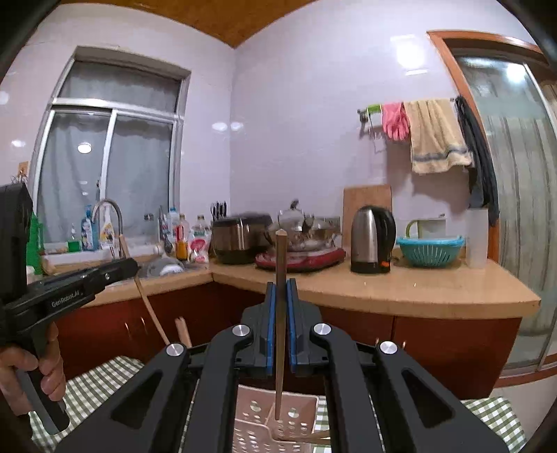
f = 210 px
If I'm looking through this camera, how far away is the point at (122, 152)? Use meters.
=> 1.132
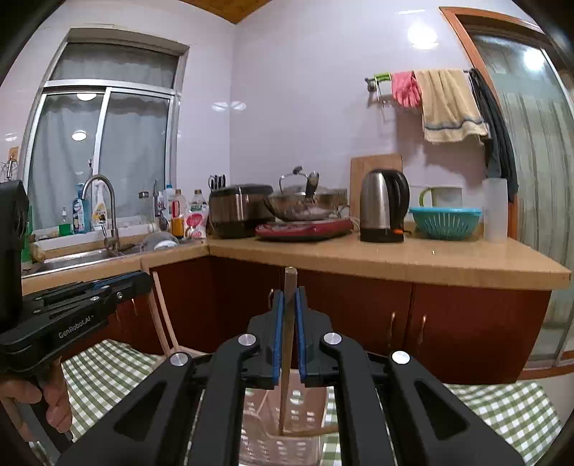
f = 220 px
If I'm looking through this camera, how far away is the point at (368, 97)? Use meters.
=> 0.880
